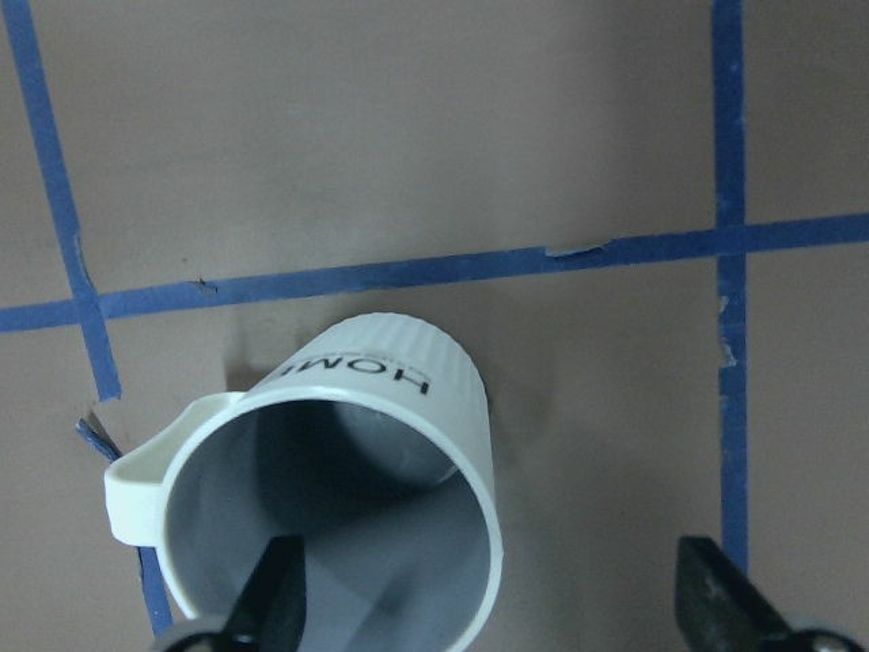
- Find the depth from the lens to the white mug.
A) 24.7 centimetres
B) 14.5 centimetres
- A) 24.7 centimetres
